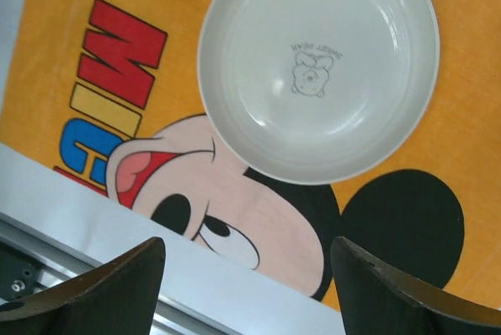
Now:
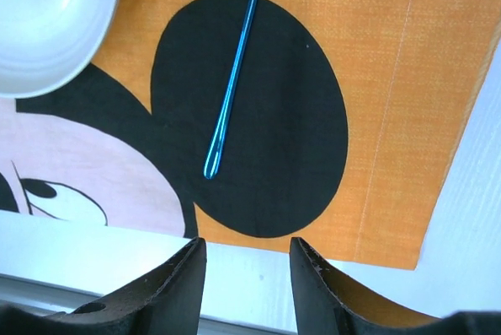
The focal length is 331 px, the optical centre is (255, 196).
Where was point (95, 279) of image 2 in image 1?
[209, 303]
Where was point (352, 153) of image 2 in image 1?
[451, 283]
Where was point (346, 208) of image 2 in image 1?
hidden
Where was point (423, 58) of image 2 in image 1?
out of view
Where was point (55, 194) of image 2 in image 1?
[227, 235]
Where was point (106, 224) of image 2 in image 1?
[254, 269]
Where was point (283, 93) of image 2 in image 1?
[430, 236]
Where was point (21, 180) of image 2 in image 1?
[206, 216]
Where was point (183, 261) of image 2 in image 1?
on the gripper
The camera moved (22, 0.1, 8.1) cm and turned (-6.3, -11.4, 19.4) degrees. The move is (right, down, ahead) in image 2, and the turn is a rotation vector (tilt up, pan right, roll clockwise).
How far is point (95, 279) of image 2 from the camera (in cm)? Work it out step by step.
Same point in image 1: (209, 303)
Lens distortion: small
Corrected for the turn = (209, 303) rotated by (6.3, 11.4, -19.4) degrees = (305, 263)
Disparity in x = 305 - 95 = 210 px
Pixels from centre = 305 - 255 = 50 px
Depth = (focal length * move right - pixels from centre * move ahead) / disparity = (331 * 22 - 50 * 8.1) / 210 = (7282 - 405) / 210 = 6877 / 210 = 32.7 cm
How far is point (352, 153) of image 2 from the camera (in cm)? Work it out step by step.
Same point in image 1: (451, 283)
Lens distortion: small
Corrected for the turn = (451, 283) rotated by (6.3, 11.4, -19.4) degrees = (564, 165)
Disparity in x = 564 - 352 = 212 px
Pixels from centre = 564 - 255 = 309 px
Depth = (focal length * move right - pixels from centre * move ahead) / disparity = (331 * 22 - 309 * 8.1) / 212 = (7282 - 2502.9) / 212 = 4779.1 / 212 = 22.5 cm
